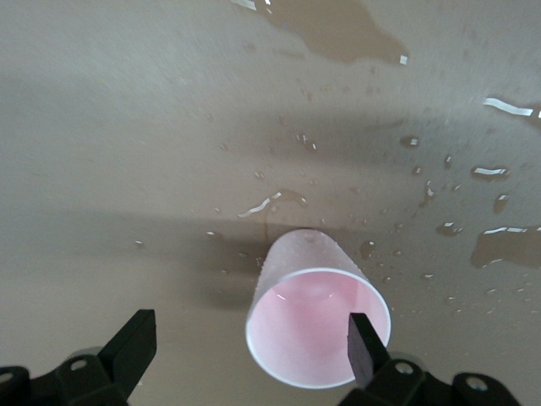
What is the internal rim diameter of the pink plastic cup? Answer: 7.3 centimetres
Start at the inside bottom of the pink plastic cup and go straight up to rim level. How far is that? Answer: 7.8 centimetres
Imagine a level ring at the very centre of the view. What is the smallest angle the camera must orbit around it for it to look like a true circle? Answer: 17°
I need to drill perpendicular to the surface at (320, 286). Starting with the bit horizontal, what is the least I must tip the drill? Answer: 72°
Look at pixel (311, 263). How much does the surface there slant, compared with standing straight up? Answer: 8°
